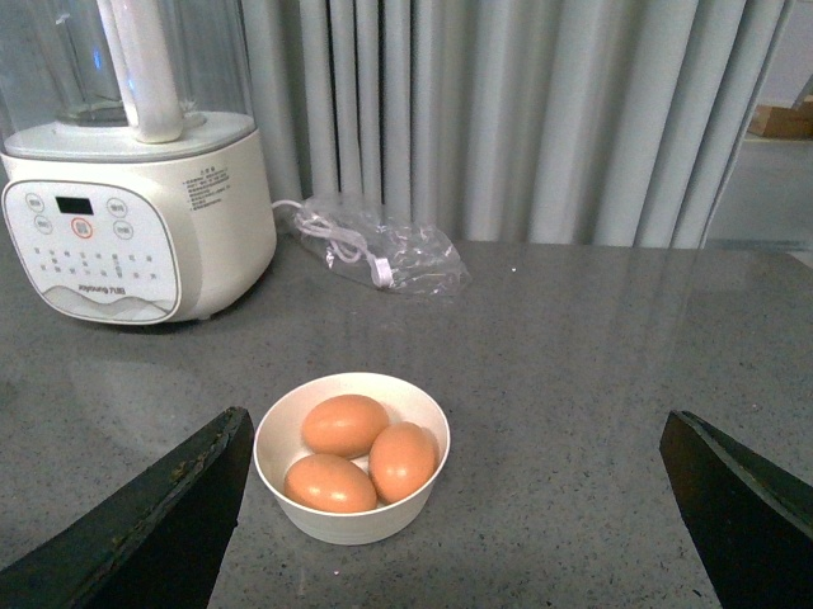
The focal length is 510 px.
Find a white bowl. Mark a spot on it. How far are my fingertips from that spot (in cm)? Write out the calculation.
Where the fingertips would meet: at (446, 424), depth ≈ 10.0 cm
White bowl: at (281, 447), depth ≈ 32.9 cm
Ahead = object depth − fingertip depth = 32.9 − 10.0 = 22.9 cm
Right of the fingertips ≈ -9.0 cm
Down from the fingertips ≈ 6.7 cm
Straight-line distance = √(ahead² + right² + down²) = √(22.9² + (-9.0)² + 6.7²) = 25.5 cm
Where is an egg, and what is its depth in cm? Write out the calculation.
Pixel: (343, 425)
Edge pixels: (305, 417), (380, 431)
Apparent span = √((380 − 305)² + (431 − 417)²) = 76 px
Actual span ≈ 5.2 cm
Depth = focal length × actual span ÷ apparent span = 510 × 5.2 ÷ 76 = 34.9 cm
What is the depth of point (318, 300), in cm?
55.7
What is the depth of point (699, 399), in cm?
41.6
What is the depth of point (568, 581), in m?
0.278
